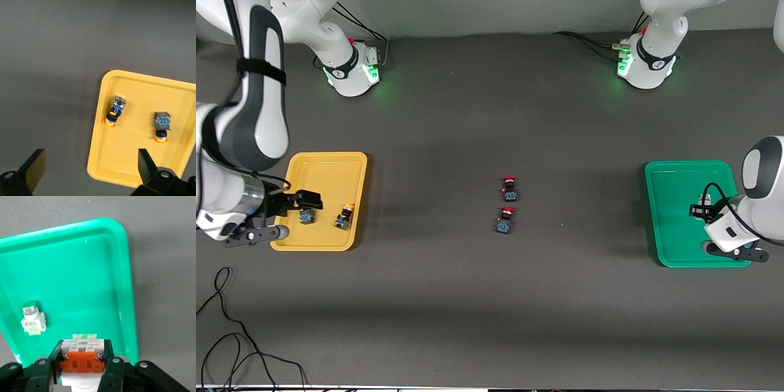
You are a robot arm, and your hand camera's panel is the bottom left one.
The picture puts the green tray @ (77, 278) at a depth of 292 mm.
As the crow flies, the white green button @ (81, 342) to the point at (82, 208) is 205 mm.
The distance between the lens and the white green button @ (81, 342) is 139 mm.
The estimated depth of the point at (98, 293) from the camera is 305 mm.
